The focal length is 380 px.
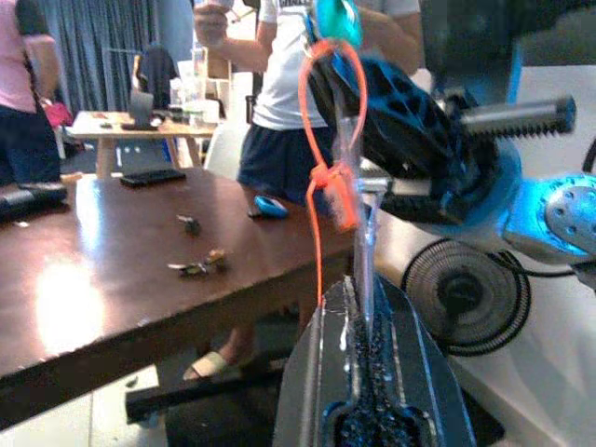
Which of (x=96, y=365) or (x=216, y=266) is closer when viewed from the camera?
(x=96, y=365)

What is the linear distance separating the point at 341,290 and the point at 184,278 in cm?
47.2

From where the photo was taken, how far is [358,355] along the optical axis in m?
0.07

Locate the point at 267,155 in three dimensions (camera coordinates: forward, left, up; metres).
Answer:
(0.974, 0.096, 0.171)

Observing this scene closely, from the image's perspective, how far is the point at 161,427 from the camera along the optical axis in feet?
3.35

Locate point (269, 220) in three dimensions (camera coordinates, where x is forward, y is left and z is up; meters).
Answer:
(0.786, 0.074, 0.003)

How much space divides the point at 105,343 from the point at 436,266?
85.0 cm

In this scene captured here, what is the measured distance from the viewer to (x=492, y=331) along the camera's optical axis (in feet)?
3.16

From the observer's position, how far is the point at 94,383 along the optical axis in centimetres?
41.0

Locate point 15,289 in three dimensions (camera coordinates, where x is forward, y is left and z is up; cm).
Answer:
(48.8, 38.2, -8.9)

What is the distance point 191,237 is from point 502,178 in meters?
0.57

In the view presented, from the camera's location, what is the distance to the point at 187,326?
46.8 centimetres

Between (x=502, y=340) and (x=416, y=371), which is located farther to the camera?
(x=502, y=340)

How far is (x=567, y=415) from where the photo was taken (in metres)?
0.94

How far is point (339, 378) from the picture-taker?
0.07 metres

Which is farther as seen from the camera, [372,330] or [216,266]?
[216,266]

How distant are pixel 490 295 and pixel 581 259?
2.773 ft

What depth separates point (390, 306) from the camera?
87 mm

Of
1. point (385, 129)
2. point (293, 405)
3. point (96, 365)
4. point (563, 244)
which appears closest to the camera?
point (293, 405)

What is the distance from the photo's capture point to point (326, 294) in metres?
0.09

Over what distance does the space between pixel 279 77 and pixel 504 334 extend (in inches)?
34.19

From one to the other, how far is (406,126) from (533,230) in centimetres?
11.5

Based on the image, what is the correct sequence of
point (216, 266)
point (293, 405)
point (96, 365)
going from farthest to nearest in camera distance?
point (216, 266) > point (96, 365) > point (293, 405)
